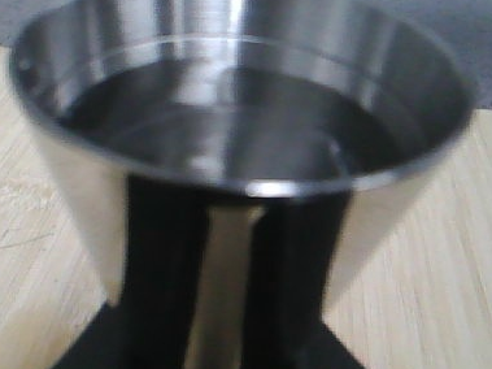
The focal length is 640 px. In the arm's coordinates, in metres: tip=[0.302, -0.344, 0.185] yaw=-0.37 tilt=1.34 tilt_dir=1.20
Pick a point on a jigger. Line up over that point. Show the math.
Jigger: at (239, 143)
Where the gripper would land: (205, 313)
Error right in the picture ≈ 0.003 m
Error up in the picture ≈ -0.008 m, ignoring height (the point only appears above the landing spot because of the viewpoint)
Picture right, in the arm's axes = (cos(yaw), sin(yaw)) = (cos(-0.37), sin(-0.37)) = (0.932, -0.362)
Picture up, in the arm's axes = (-sin(yaw), cos(yaw)) = (0.362, 0.932)
Move = error right · picture right + error up · picture up = 0.003 · (0.932, -0.362) + (-0.008) · (0.362, 0.932) = (0.000, -0.009) m
Target = tip + move = (0.302, -0.344) + (0.000, -0.009) = (0.302, -0.353) m
Length of the move = √(0.000² + (-0.009)²) = 0.009 m
Lined up before the move (within 0.02 m)? 0.009 < 0.02, so yes
